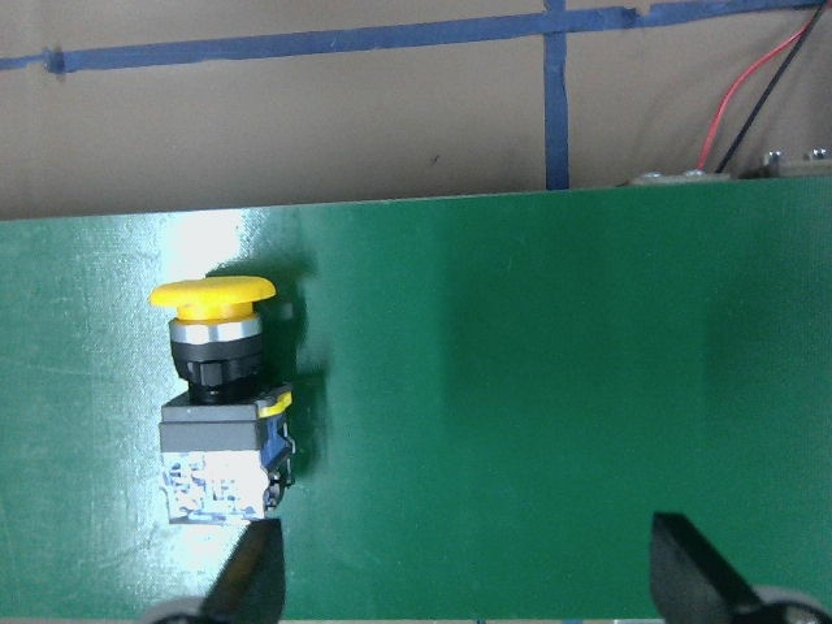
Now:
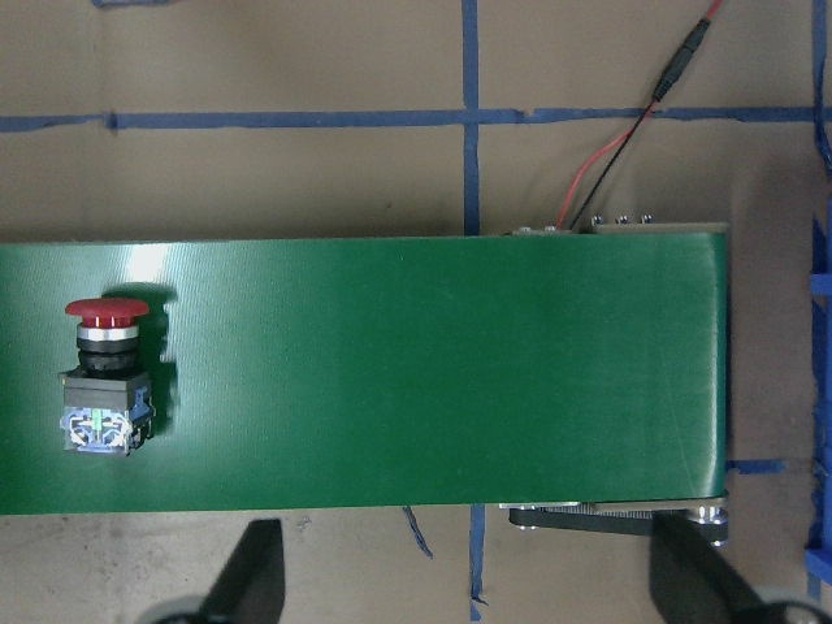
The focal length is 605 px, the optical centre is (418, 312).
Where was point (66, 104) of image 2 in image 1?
[2, 45]
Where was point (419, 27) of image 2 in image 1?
out of view
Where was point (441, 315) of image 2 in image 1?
[517, 318]
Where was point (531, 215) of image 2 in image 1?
[649, 162]
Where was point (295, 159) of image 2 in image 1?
[302, 99]
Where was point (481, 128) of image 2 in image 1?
[570, 38]
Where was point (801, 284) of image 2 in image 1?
out of view
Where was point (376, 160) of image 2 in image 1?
[416, 95]
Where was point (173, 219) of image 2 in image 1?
[140, 192]
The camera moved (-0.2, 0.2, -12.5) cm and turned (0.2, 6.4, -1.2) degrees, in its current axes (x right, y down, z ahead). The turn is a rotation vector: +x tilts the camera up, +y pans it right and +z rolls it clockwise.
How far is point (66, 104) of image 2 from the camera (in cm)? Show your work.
In image 1: (2, 45)
Lens distortion: small
With the camera's turn undone = (2, 45) rotated by (-0.2, -6.4, 1.2) degrees = (-99, 14)
Shift in x = -99 − 66 = -165 px
Pixels from centre = -99 − 418 = -517 px
Depth = (focal length × move right − pixels from centre × move ahead) ÷ shift = (605 × (-0.2) − (-517) × (-12.5)) ÷ (-165) = (-121 − 6462.5) ÷ (-165) = -6583.5 ÷ (-165) = 39.9 cm
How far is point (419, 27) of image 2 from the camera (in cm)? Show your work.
In image 1: out of view, so can't triangulate
Depth ≈ 39.8 cm
